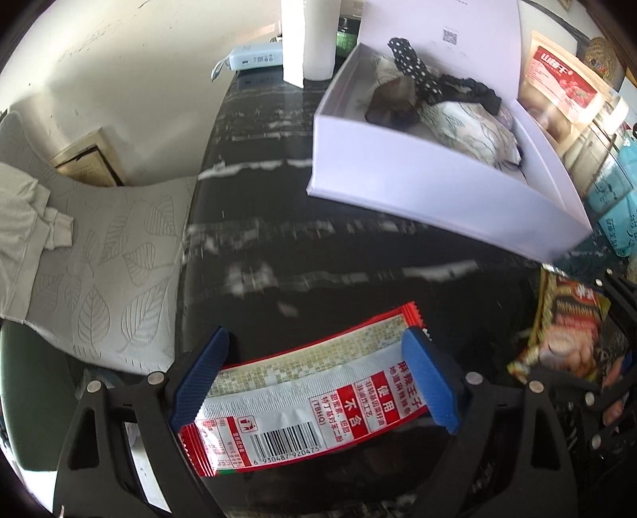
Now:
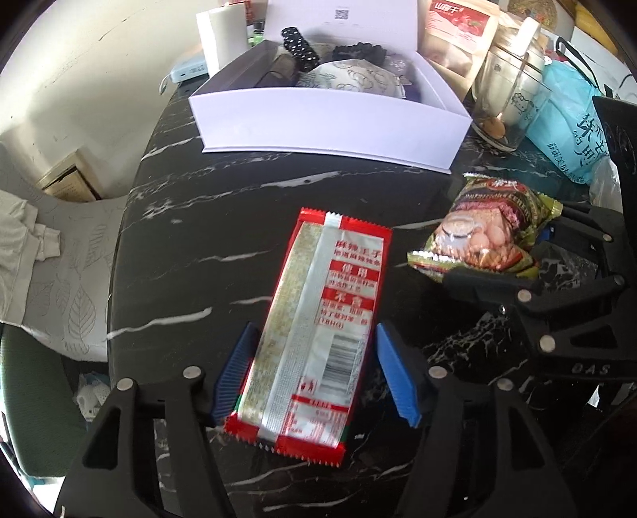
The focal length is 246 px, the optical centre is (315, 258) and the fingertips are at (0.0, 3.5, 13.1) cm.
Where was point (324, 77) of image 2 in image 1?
[447, 120]
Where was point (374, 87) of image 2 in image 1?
[501, 150]
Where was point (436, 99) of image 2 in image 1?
[550, 185]
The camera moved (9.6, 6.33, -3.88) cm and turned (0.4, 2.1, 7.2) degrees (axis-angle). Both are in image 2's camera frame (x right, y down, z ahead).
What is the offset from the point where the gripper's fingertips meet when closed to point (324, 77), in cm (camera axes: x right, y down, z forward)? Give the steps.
In image 1: (447, 120)
Lens distortion: too large to triangulate
Depth ≈ 23.2 cm
Right of the camera ≈ 1.0 cm
Down from the camera ≈ -21.3 cm
Offset = (right, down, depth) - fingertips = (1.0, -21.3, 23.2) - (0.0, 3.5, 13.1) = (1.0, -24.8, 10.1) cm
If I closed now, would that point be between the fingertips? no
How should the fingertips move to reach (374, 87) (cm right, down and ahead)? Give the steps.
In image 1: (501, 150)
Lens distortion: too large to triangulate
Depth ≈ 21.6 cm
Right of the camera ≈ 6.4 cm
Down from the camera ≈ -18.8 cm
Offset = (right, down, depth) - fingertips = (6.4, -18.8, 21.6) - (0.0, 3.5, 13.1) = (6.4, -22.3, 8.5) cm
If I closed now, would that point be between the fingertips? no
